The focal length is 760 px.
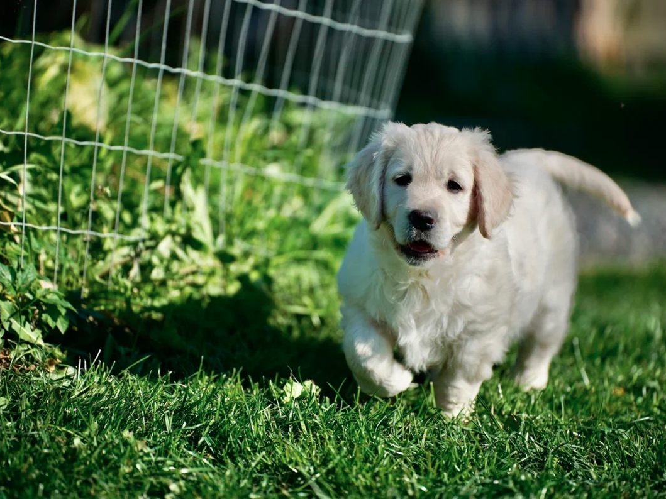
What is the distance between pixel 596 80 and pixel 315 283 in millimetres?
8162

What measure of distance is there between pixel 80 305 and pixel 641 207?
579 centimetres

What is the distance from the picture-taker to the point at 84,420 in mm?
2268

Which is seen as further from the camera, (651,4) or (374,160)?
(651,4)

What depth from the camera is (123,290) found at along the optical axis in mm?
3220

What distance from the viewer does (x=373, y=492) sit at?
2115 mm

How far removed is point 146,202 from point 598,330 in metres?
2.47

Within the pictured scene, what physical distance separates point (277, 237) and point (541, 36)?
7.83 meters

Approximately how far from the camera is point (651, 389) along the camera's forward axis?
337 centimetres

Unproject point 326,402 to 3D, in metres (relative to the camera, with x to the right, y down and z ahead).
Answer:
(-0.02, 0.53, 2.62)

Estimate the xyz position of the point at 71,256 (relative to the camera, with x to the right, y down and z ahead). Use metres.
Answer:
(-1.11, 0.03, 3.23)

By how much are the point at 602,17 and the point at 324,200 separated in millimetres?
8202

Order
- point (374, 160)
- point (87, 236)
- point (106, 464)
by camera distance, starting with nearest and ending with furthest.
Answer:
1. point (106, 464)
2. point (374, 160)
3. point (87, 236)

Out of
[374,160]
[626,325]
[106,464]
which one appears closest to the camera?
[106,464]

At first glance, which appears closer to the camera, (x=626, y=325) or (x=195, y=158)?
(x=195, y=158)

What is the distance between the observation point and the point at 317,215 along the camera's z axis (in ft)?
14.2

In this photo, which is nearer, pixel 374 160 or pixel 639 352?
pixel 374 160

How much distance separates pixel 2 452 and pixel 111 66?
3.06m

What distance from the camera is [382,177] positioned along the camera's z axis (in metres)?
2.74

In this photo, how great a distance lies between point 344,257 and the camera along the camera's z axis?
9.91 ft

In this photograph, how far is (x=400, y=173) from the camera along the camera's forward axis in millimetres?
2694

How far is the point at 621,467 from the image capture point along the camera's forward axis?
7.97ft

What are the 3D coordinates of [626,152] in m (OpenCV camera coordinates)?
(3.74, -1.24, 9.70)
